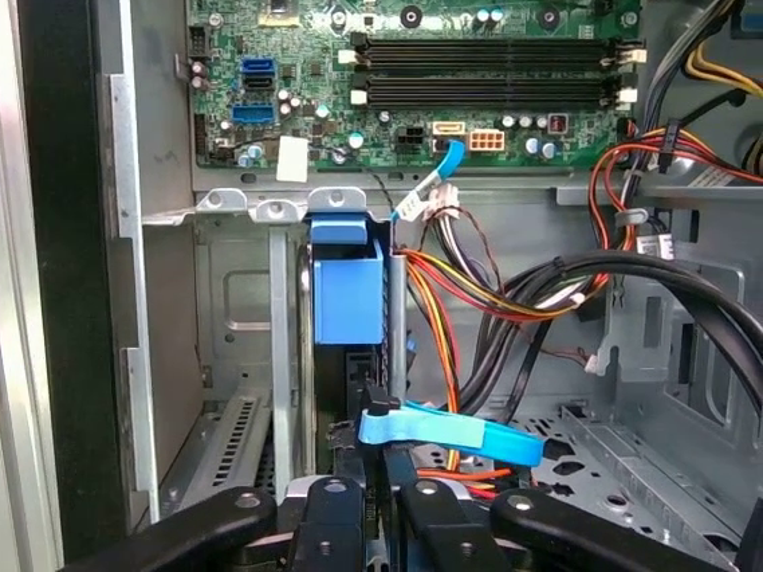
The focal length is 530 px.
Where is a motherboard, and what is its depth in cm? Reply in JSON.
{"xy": [377, 44], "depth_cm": 28.9}
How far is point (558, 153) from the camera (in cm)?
30.3
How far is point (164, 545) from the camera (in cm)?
9.2
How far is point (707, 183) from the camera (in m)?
0.269
